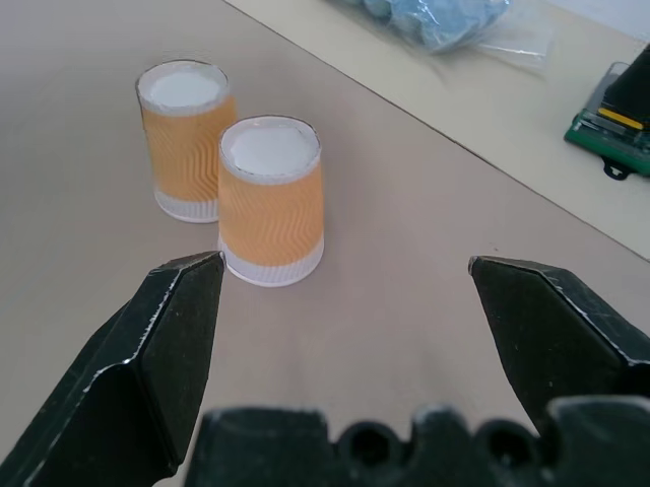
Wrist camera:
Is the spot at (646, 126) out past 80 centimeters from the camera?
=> No.
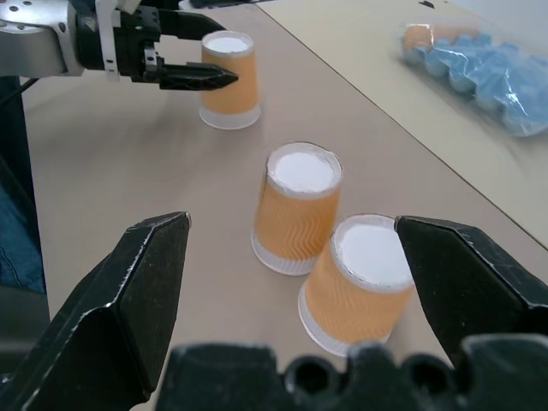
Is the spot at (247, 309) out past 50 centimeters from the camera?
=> No.
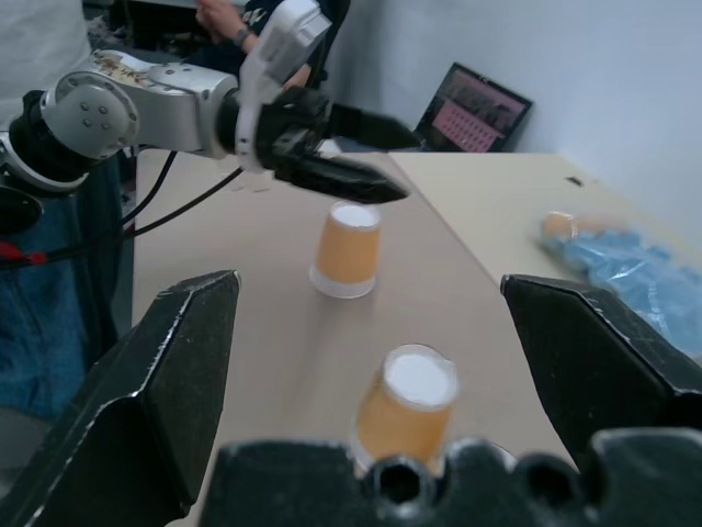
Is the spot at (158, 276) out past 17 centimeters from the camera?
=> Yes.
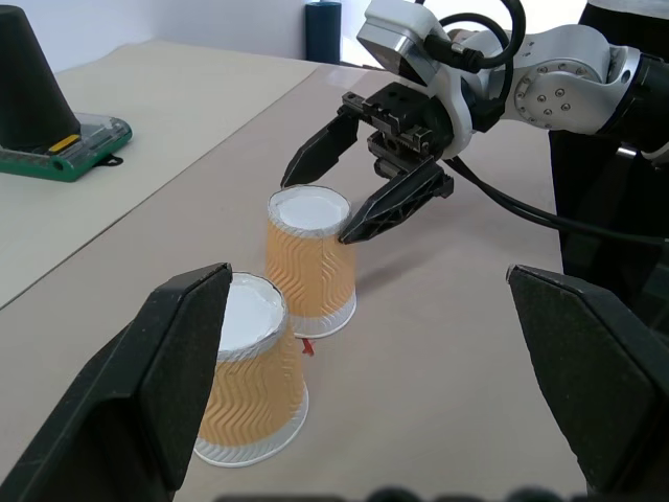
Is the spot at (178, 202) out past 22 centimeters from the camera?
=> Yes.
